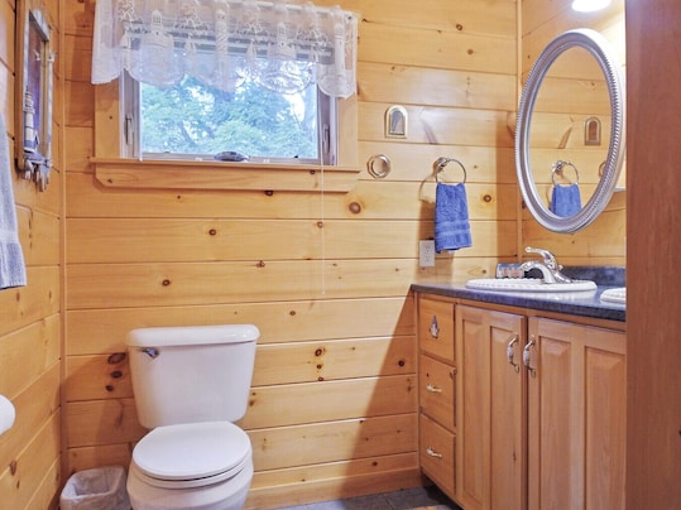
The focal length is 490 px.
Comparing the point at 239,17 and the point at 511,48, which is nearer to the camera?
the point at 239,17

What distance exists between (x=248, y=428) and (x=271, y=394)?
0.16 meters

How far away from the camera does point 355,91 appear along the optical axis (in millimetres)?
2106

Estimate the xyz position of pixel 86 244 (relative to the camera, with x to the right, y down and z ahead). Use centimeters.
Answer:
(-95, -4, 189)

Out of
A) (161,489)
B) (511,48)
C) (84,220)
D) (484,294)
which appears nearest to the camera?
(161,489)

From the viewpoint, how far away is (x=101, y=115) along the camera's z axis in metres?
1.89

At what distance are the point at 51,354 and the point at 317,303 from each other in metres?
0.98

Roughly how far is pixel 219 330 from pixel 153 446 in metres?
0.45

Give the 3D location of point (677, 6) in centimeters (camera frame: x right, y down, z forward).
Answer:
(33, -24, 48)

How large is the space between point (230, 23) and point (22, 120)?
35.6 inches

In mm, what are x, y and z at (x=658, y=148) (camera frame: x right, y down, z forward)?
(324, -108, 496)

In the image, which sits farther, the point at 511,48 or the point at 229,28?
the point at 511,48

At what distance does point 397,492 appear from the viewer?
2.13 m

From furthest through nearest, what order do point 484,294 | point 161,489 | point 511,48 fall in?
point 511,48 → point 484,294 → point 161,489

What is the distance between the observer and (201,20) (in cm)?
192

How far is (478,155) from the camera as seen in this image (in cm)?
228

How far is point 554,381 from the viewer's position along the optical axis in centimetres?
131

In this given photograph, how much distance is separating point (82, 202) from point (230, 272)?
60 centimetres

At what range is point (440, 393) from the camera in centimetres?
196

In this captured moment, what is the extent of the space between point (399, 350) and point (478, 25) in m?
1.53

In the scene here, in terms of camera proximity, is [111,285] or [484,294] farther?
[111,285]

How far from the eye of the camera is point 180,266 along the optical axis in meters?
1.96

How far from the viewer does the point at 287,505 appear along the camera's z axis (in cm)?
202
